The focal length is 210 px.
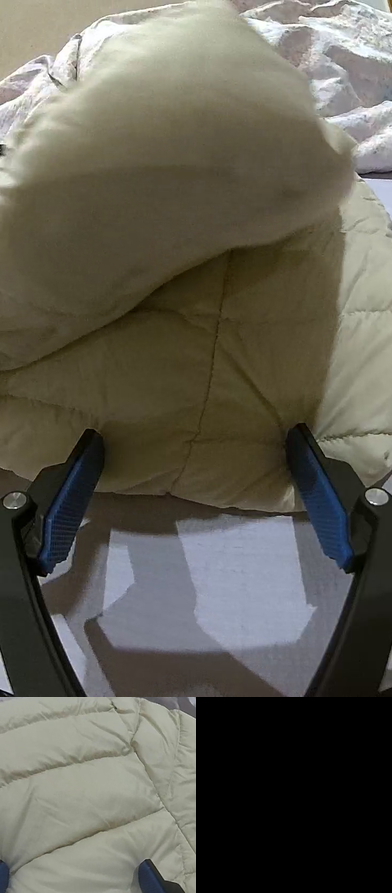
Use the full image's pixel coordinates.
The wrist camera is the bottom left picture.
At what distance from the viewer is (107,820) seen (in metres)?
0.115

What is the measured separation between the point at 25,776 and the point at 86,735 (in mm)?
47

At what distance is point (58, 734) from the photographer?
125 millimetres

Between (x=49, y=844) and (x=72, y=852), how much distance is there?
12 millimetres

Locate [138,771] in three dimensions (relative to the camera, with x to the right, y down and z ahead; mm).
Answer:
(26, -15, 134)

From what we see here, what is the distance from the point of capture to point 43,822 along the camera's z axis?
106 millimetres

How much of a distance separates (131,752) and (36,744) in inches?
2.51

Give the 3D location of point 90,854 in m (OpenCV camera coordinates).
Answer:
(-0.003, 0.031, 0.104)

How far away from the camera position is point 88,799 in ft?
0.373

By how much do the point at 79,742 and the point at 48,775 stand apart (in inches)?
1.17

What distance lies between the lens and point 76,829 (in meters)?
0.109

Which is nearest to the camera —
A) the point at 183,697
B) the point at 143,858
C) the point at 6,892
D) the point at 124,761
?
the point at 6,892

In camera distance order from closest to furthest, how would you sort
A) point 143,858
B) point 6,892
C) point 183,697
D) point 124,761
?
point 6,892
point 143,858
point 124,761
point 183,697

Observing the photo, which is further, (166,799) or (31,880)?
(166,799)

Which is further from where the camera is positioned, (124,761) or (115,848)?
(124,761)

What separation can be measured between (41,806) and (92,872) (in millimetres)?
44

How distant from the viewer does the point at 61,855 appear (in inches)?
4.06

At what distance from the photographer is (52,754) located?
119mm

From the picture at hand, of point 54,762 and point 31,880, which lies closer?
point 31,880

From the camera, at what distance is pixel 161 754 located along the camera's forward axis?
0.144 meters

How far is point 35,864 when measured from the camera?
0.331 feet

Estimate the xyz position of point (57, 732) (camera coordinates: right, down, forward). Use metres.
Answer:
(-0.025, -0.040, 0.126)
